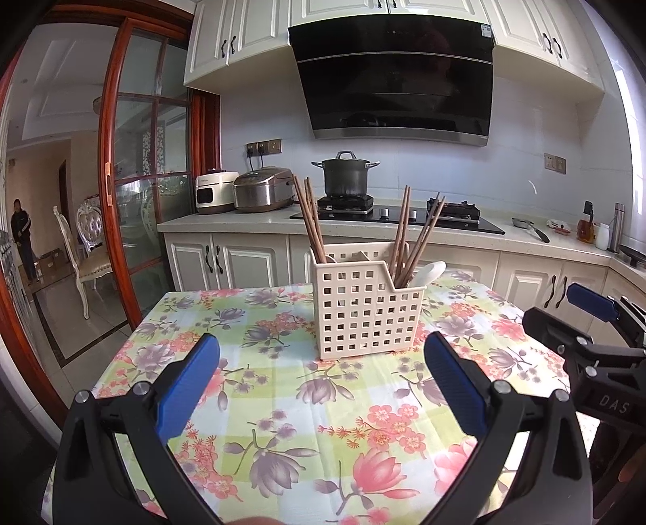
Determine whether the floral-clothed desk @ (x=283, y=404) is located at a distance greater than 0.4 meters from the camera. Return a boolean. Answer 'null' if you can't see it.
false
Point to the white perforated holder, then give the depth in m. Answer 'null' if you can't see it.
(x=370, y=311), 0.313 meters
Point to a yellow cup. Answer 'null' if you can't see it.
null
